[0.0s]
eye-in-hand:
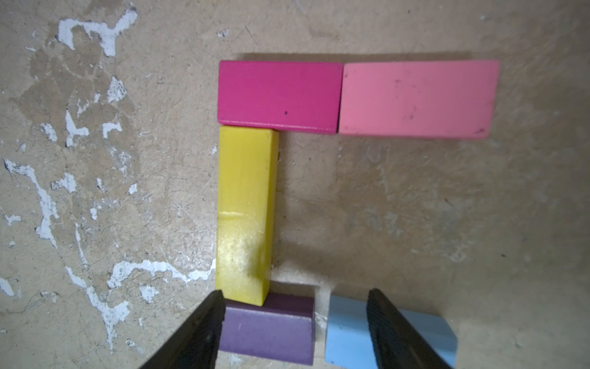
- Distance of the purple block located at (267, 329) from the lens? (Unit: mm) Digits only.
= 114
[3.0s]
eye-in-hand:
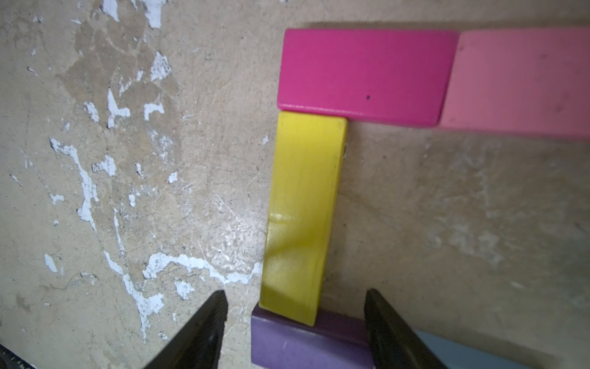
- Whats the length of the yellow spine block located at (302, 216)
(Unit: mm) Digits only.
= 89
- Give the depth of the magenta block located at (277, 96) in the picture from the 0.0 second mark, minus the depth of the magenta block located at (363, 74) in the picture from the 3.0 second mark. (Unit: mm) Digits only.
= 22
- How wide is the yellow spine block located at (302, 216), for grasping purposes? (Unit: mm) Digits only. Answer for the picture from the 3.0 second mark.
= 29
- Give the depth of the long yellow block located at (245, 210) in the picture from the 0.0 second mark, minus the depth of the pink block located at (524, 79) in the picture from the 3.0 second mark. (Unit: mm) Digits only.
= 45
